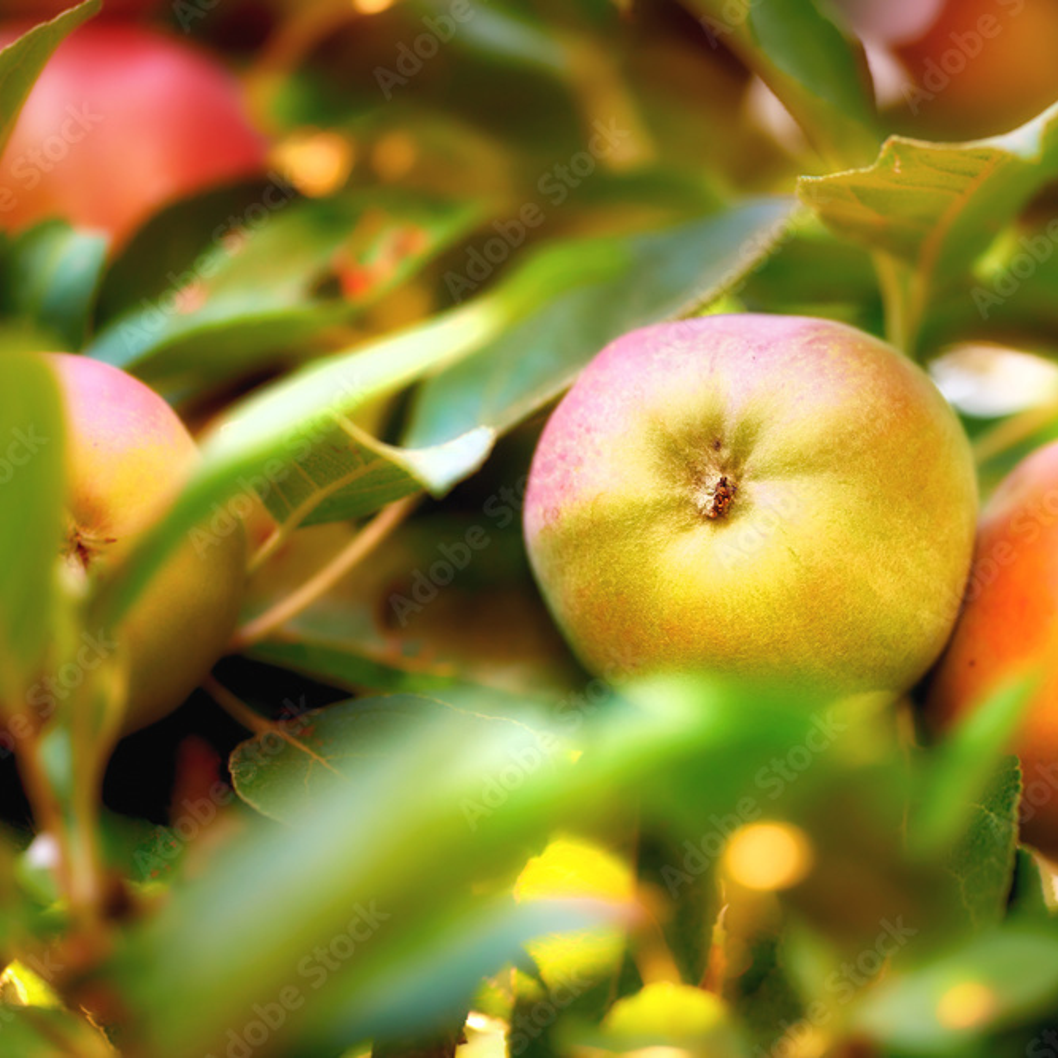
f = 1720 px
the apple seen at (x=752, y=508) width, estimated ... 7 centimeters
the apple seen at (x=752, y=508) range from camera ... 27 centimeters
